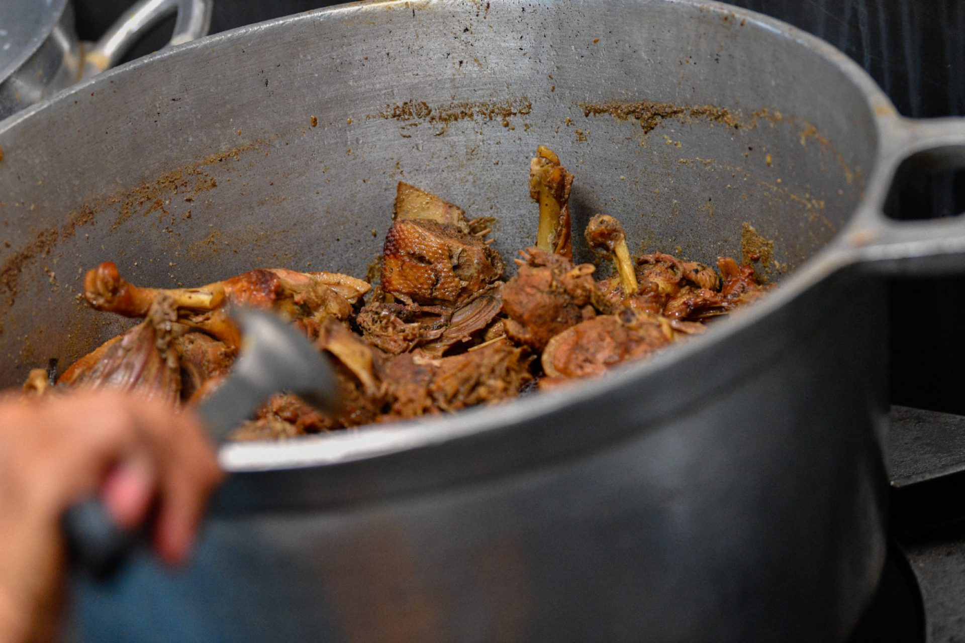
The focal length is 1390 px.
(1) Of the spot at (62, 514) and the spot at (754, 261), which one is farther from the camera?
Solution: The spot at (754, 261).
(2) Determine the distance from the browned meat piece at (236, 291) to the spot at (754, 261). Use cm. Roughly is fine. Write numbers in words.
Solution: Twenty-five centimetres.
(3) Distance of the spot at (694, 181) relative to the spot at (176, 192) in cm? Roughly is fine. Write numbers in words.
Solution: Twenty-six centimetres.
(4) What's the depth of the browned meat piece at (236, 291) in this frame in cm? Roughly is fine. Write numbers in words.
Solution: Sixty-seven centimetres.
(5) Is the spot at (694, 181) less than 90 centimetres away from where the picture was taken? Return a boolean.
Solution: True
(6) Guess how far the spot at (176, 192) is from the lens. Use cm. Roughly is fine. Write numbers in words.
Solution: Seventy centimetres.
